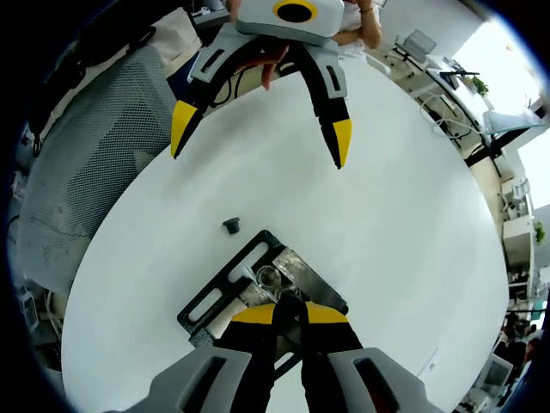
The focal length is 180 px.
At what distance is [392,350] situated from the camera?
0.183m

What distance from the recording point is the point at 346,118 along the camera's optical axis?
0.485 ft

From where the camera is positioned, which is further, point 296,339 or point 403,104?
point 403,104

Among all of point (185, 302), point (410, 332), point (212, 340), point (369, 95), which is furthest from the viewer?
point (369, 95)

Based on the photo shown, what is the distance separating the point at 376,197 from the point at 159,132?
0.332m

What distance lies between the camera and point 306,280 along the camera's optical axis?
153mm

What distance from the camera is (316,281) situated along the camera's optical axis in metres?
0.155

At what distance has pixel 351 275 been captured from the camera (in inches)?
7.95

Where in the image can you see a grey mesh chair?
(94, 156)

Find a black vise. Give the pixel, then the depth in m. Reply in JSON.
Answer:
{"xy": [232, 284], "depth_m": 0.179}

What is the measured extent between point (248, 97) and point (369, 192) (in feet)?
0.772

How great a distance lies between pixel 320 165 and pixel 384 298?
0.199 m

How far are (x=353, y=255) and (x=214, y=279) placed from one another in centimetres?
16.3

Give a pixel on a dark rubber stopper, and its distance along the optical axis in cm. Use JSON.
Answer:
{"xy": [287, 303], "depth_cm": 12.4}

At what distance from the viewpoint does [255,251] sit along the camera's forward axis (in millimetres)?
192

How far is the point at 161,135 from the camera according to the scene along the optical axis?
0.209m

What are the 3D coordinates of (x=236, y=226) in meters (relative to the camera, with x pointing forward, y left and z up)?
(0.187, 0.050, -0.009)

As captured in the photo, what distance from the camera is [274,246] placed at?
0.193 metres

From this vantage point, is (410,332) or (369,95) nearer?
(410,332)

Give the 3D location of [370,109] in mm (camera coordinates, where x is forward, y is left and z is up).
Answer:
(276, -166, 208)
